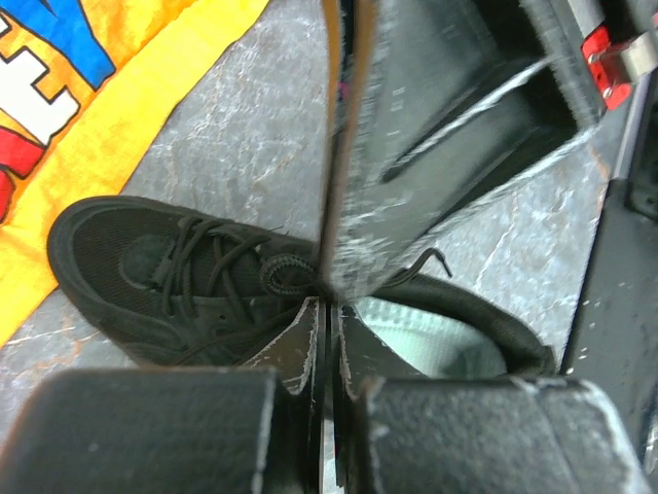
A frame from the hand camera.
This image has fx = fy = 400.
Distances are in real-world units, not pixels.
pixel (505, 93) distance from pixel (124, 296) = 19.2 cm.
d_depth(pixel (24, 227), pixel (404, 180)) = 12.9 cm.
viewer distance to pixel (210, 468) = 2.9 cm.
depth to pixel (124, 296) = 20.4 cm.
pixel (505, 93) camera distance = 10.2 cm.
